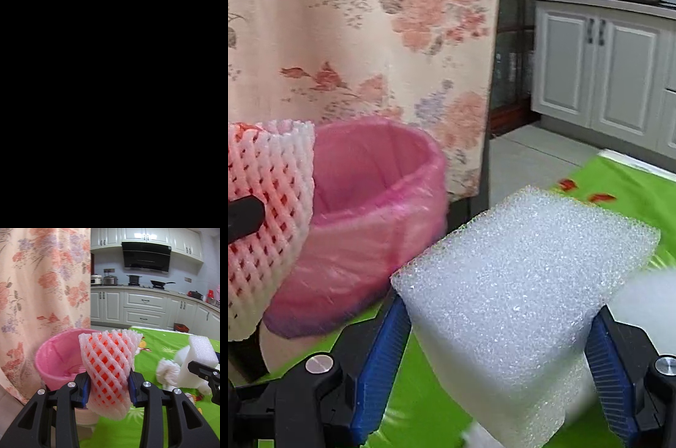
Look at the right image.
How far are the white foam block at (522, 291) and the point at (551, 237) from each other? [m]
Around 0.02m.
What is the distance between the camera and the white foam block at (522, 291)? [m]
The camera is 0.10m from the white foam block at (522, 291).
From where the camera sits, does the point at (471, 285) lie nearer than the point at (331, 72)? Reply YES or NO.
YES
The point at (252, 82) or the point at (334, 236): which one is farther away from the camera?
The point at (252, 82) is deeper.
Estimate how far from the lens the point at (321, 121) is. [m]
I'd say 0.51m.
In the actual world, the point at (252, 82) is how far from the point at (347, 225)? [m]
~0.31m
